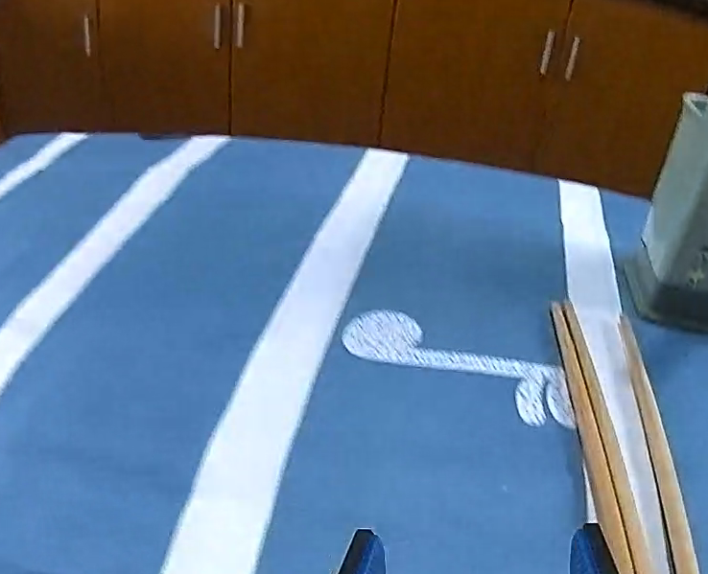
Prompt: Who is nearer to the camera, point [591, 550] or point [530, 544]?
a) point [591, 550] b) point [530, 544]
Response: a)

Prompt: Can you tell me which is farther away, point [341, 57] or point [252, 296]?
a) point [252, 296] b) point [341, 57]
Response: b)

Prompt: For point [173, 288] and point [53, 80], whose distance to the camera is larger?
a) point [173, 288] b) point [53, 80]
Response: b)

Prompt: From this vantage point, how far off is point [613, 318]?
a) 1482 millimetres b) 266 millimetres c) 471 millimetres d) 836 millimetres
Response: b)

